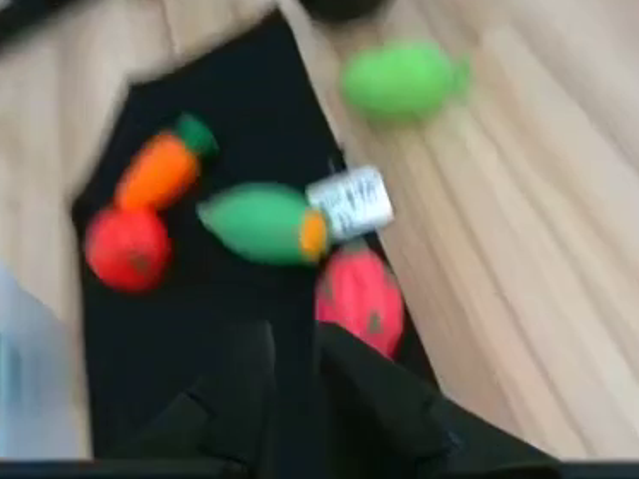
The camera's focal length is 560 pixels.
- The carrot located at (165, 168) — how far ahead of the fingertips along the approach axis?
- 322mm
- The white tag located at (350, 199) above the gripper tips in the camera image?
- yes
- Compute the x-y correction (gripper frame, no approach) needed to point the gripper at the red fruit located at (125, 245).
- left: 92mm, then down: 77mm
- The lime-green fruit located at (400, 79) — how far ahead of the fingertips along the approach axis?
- 284mm
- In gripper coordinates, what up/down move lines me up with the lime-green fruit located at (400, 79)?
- up: 32mm
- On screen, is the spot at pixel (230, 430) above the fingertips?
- no
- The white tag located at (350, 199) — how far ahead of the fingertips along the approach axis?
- 262mm
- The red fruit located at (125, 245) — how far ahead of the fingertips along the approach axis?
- 266mm
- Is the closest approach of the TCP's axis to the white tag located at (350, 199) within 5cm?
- no
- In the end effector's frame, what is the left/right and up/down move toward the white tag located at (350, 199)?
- right: 59mm, then down: 43mm
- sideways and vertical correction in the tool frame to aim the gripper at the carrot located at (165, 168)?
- left: 70mm, then down: 35mm
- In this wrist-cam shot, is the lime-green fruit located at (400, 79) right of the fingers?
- yes
